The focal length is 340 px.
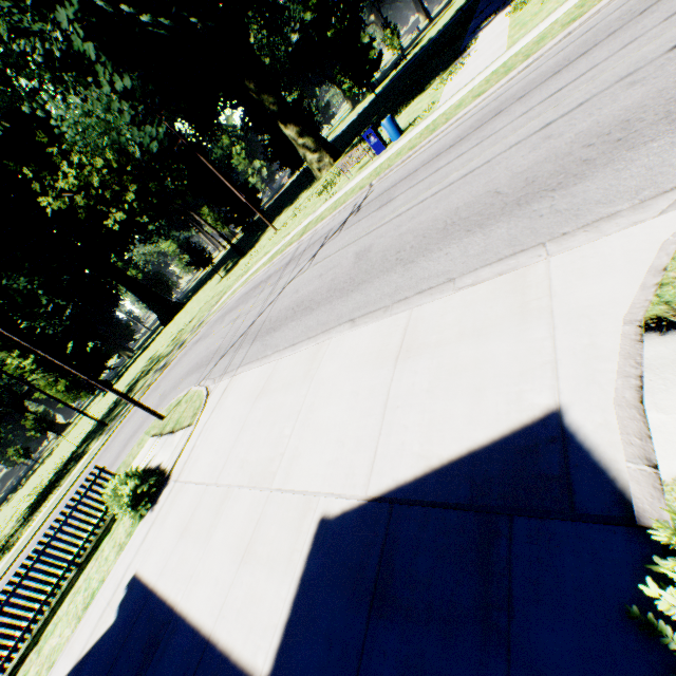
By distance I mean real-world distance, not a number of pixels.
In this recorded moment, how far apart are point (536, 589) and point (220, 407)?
8.70 metres

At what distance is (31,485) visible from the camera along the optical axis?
41438 millimetres

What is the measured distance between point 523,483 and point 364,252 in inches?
296

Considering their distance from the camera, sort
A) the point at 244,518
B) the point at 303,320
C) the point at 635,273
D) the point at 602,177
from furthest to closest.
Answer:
1. the point at 303,320
2. the point at 244,518
3. the point at 602,177
4. the point at 635,273

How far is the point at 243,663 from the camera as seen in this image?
3.74m

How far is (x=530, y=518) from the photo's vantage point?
2707 millimetres

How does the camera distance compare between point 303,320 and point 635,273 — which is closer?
point 635,273

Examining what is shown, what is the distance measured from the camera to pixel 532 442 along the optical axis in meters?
3.04

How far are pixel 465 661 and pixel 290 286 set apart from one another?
38.2ft

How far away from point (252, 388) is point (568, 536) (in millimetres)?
7433

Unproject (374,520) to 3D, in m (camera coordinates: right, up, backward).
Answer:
(0.40, -2.01, -3.72)

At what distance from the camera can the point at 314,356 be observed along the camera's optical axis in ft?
24.1

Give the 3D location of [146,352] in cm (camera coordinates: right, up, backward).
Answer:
(-2669, -199, -4706)

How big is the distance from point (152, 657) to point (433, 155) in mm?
13223

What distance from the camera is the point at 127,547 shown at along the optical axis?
319 inches

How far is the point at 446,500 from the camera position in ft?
10.8

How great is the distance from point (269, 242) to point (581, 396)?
2618 centimetres

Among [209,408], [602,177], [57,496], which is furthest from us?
[57,496]

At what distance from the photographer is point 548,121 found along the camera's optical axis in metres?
6.68

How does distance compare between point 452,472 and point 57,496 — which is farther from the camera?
point 57,496

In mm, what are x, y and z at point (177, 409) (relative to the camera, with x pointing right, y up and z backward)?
(-6081, -2709, -12844)

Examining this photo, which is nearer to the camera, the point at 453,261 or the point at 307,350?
the point at 453,261

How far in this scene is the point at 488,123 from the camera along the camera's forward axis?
909 centimetres
